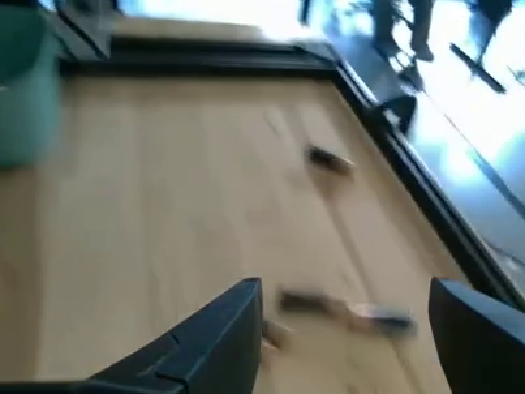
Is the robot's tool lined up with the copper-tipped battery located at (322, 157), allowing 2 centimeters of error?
No
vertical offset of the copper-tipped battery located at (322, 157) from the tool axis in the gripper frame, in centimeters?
3 centimeters down
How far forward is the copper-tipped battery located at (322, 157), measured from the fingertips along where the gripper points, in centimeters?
Roughly 33 centimeters
